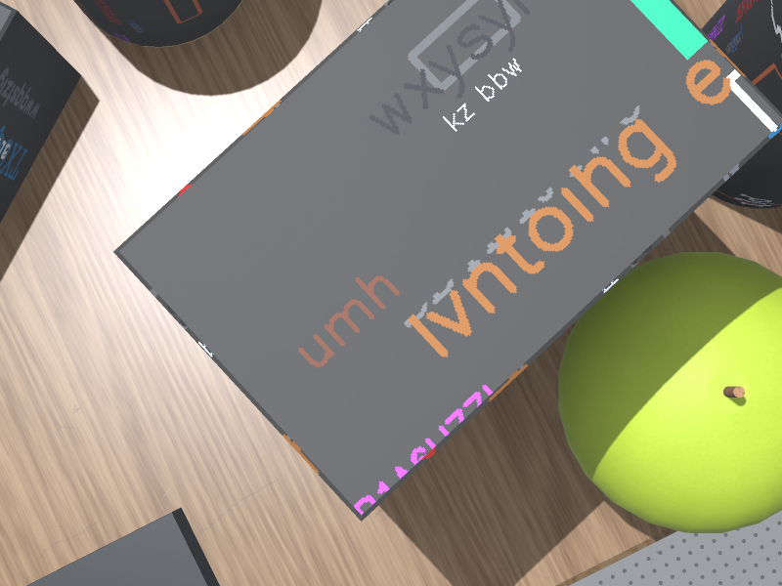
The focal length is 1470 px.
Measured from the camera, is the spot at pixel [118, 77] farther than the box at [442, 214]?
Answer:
Yes
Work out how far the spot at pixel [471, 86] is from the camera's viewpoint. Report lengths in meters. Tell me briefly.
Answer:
The depth of the spot at pixel [471, 86] is 0.243 meters.
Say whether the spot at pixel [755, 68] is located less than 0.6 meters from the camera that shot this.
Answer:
Yes
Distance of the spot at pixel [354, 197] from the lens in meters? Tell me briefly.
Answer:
The spot at pixel [354, 197] lies at roughly 0.242 meters from the camera.
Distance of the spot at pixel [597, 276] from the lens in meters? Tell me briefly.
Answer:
Along the camera's viewing axis, the spot at pixel [597, 276] is 0.241 meters out.
